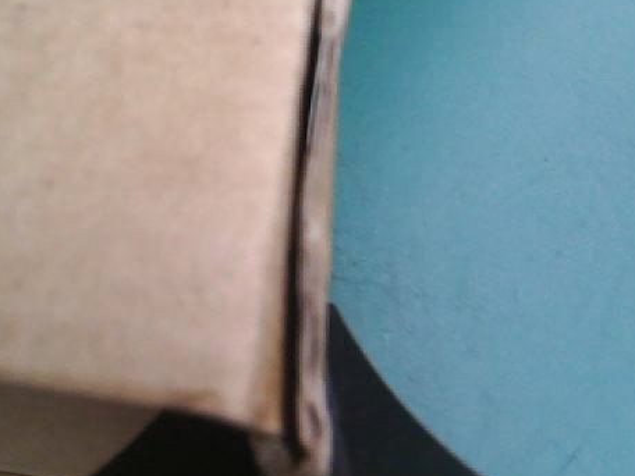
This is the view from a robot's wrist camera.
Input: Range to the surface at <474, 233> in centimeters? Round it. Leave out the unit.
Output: 25
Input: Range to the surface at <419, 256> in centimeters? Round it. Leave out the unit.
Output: 25
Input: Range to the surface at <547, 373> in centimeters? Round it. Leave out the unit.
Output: 24
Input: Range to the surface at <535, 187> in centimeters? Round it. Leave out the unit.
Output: 26
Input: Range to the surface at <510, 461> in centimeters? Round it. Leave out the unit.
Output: 23
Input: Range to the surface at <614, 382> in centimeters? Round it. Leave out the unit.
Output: 24
